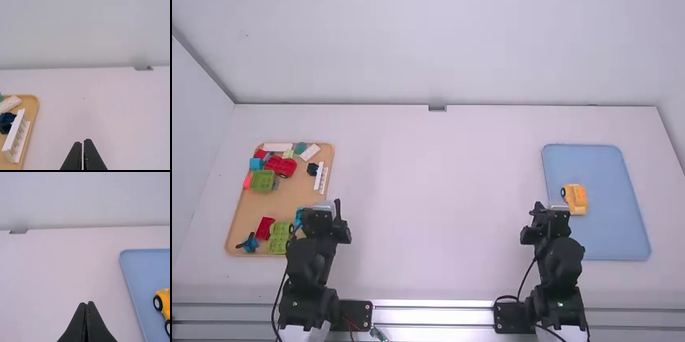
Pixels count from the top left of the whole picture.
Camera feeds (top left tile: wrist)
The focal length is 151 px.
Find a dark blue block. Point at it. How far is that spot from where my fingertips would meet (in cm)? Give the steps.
Where the fingertips would meet: at (83, 148), depth ≈ 9.5 cm
Dark blue block: at (6, 122), depth ≈ 29.1 cm
Forward = object depth - fingertip depth = 29.1 - 9.5 = 19.6 cm
Right of the fingertips ≈ -14.9 cm
Down from the fingertips ≈ 2.2 cm
Distance = √(forward² + right² + down²) = √(19.6² + (-14.9)² + 2.2²) = 24.7 cm
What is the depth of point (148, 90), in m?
0.437
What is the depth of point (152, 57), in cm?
56.7
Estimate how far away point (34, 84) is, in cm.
46.3
